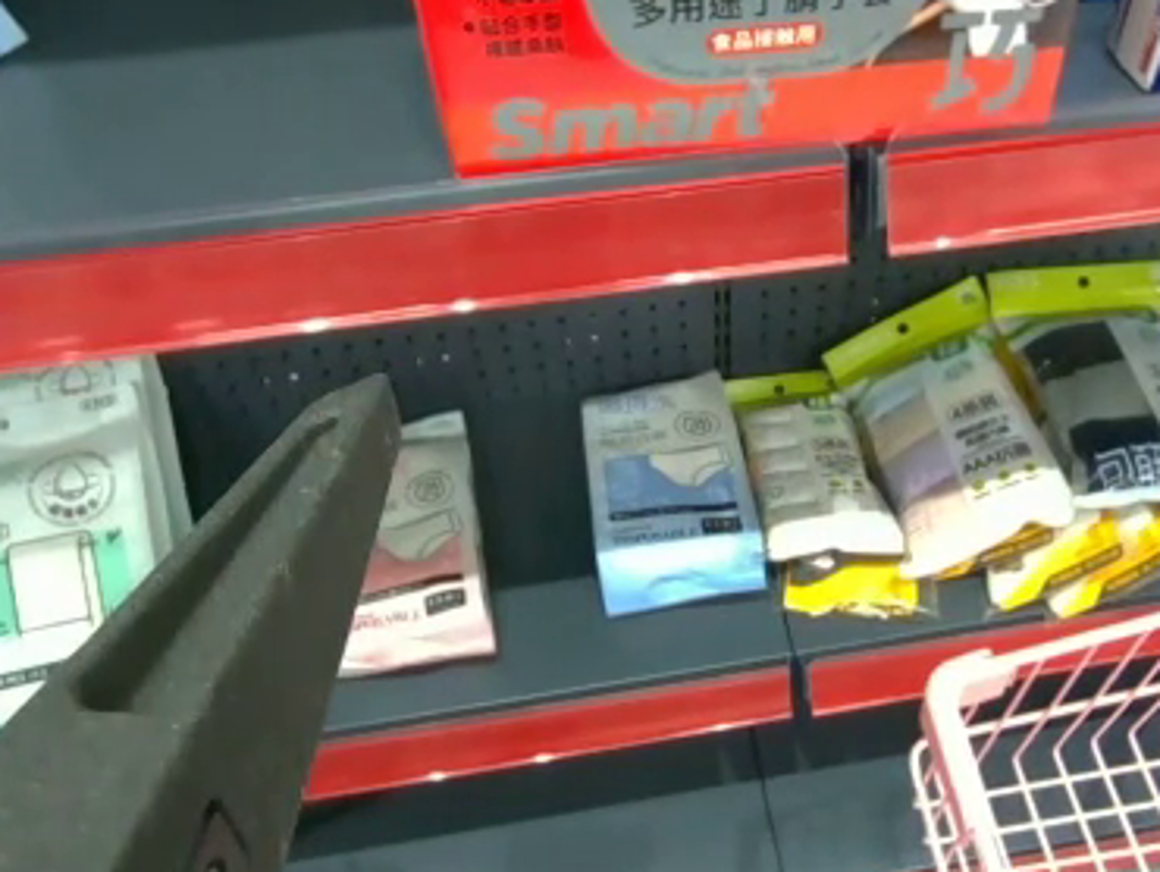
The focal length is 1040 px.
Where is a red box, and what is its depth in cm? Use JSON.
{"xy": [666, 20], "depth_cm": 34.6}
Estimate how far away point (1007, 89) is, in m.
0.385
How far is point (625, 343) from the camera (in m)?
0.825
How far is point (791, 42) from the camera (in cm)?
35.8
